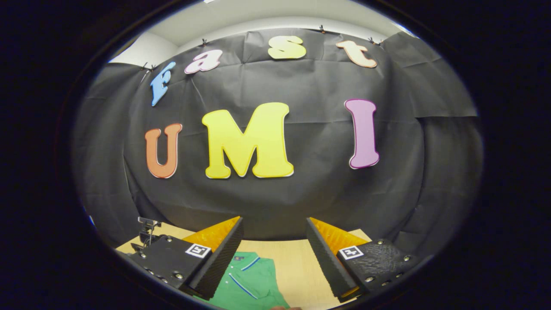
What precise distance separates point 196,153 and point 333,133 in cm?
54.7

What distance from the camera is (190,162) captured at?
19.70 inches

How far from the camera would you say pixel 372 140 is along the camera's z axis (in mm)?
448

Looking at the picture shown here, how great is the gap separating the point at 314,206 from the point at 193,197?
19.87 inches

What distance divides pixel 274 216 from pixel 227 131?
0.407m

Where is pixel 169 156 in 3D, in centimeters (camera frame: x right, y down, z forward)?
(-50.0, -1.4, 50.2)

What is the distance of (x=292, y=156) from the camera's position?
1.579ft

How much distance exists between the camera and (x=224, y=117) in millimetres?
496

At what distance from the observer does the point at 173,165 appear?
50.1cm

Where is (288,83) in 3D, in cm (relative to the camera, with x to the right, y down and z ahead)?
(4.8, -36.0, 50.2)

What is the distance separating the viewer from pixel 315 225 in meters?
0.120

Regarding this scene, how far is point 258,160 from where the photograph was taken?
1.594 feet

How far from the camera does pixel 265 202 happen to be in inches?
18.93

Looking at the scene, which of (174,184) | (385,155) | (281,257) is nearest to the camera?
(281,257)

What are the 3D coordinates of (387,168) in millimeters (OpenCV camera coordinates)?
(488, 52, 462)

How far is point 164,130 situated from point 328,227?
76.2cm

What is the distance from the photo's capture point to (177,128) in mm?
504

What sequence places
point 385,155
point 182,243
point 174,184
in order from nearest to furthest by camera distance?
point 182,243
point 385,155
point 174,184

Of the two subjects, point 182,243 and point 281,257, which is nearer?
point 182,243

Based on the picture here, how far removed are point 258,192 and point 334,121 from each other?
41.1cm

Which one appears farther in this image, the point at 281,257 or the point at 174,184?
the point at 174,184

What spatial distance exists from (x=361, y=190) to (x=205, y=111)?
2.463 ft
